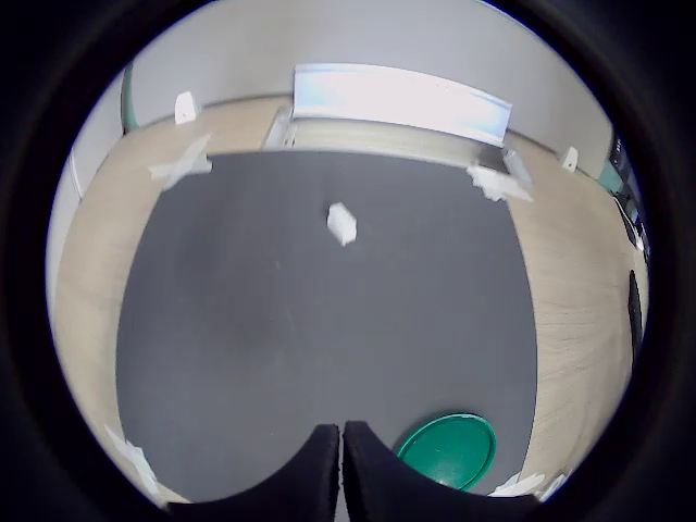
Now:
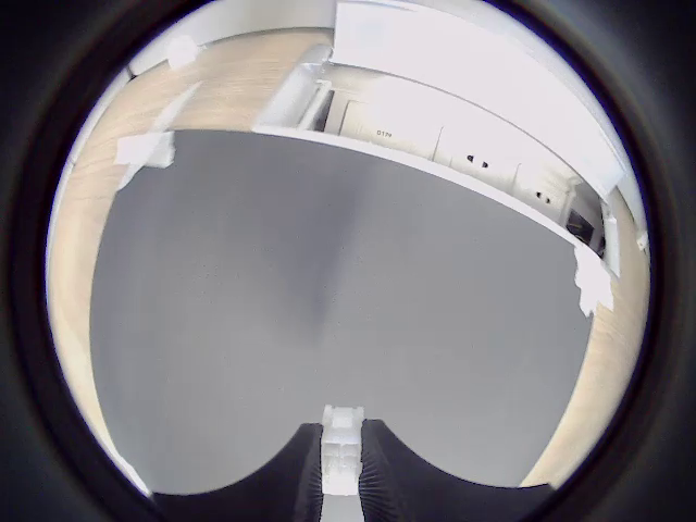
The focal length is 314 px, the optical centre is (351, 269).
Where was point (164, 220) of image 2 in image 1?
[214, 195]
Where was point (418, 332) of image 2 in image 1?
[374, 213]
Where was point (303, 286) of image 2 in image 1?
[308, 204]
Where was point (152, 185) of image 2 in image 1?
[199, 182]
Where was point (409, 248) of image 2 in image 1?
[357, 181]
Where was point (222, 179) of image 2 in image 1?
[251, 171]
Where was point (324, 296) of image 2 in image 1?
[320, 206]
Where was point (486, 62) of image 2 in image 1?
[383, 88]
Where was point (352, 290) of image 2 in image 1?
[334, 201]
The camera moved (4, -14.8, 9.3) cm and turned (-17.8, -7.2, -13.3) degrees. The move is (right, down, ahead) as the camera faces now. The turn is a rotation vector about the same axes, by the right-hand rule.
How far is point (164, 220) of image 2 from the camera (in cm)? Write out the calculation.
Same point in image 1: (214, 195)
Lens distortion: too large to triangulate
Estimated depth ≈ 14.8 cm
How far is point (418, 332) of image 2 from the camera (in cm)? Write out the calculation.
Same point in image 1: (374, 213)
Lens distortion: small
With the camera's turn undone = (374, 213) rotated by (17.8, 7.2, 13.3) degrees = (445, 114)
Shift in y = 114 - 332 = -218 px
Pixels from centre = 114 - 269 = -155 px
Depth = (focal length · move down - pixels from centre · move ahead) / shift = (314 · (-14.8) - (-155) · 9.3) / (-218) = (-4647.2 - (-1441.5)) / (-218) = -3205.7 / (-218) = 14.7 cm
